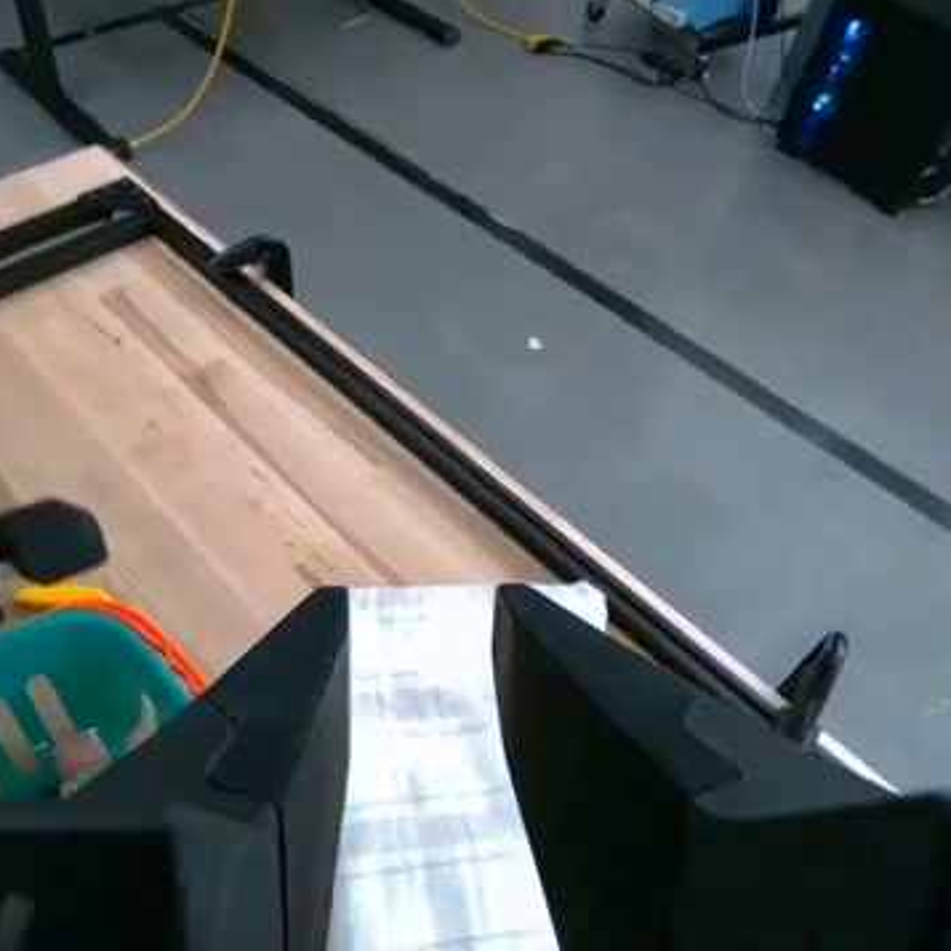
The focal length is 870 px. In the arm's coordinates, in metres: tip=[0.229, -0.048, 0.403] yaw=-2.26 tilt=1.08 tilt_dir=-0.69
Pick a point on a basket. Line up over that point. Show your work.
Basket: at (81, 675)
Spot straight below the gripper: below the image
Gap right in the image ≈ -0.167 m
Gap up in the image ≈ 0.186 m
Image right, in the arm's axes = (cos(yaw), sin(yaw)) = (cos(-2.26), sin(-2.26)) = (-0.636, -0.772)
Image up, in the arm's axes = (-sin(yaw), cos(yaw)) = (0.772, -0.636)
Move = gap right × image right + gap up × image up = -0.167 × (-0.636, -0.772) + 0.186 × (0.772, -0.636) = (0.250, 0.011) m
New position = tip + move = (0.229, -0.048) + (0.250, 0.011) = (0.479, -0.037) m
Length of the move = √(0.250² + 0.011²) = 0.250 m
Lined up before the move (within 0.02 m)? 0.250 ≥ 0.02, so no
